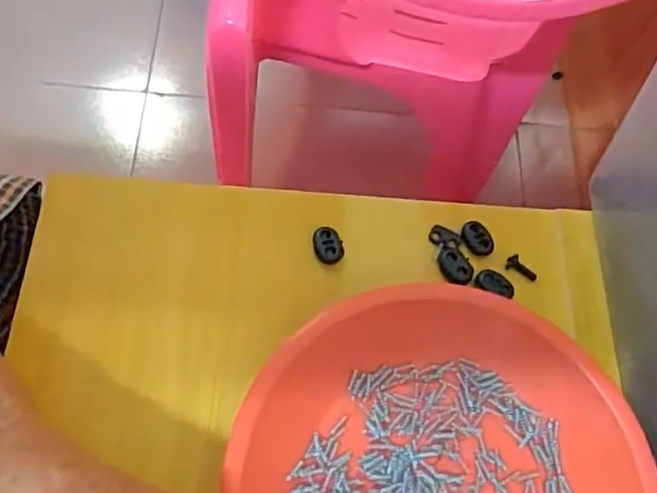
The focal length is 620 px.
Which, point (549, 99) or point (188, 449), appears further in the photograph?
point (549, 99)

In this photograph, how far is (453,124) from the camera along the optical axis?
0.797m

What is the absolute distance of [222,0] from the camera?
2.183 feet

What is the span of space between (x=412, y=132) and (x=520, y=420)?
2.392ft

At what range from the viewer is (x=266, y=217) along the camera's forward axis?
1.160 feet

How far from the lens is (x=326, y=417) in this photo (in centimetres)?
30.8

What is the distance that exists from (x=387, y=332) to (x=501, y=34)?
484mm

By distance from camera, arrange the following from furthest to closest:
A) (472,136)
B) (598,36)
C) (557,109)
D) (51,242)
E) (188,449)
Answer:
(557,109)
(598,36)
(472,136)
(51,242)
(188,449)

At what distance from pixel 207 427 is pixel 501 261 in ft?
0.601

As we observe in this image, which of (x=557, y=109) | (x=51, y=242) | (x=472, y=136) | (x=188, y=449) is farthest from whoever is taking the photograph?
(x=557, y=109)

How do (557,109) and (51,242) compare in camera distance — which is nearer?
(51,242)

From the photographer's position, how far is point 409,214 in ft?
1.180

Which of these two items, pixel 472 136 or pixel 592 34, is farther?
pixel 592 34

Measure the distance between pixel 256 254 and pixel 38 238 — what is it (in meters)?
0.120

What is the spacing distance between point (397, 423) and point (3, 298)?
23.7cm

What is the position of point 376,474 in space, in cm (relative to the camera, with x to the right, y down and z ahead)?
(2.3, 10.9, 29.6)

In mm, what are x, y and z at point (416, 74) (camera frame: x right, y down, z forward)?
(92, -180, 650)

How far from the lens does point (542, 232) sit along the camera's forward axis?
0.359 meters

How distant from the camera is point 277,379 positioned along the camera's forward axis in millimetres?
297

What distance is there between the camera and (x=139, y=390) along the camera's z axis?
311 millimetres

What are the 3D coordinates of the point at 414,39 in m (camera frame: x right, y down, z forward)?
(0.096, -0.230, 0.689)

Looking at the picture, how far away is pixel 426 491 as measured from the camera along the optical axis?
29.6 cm

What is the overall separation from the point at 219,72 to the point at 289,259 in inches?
15.30
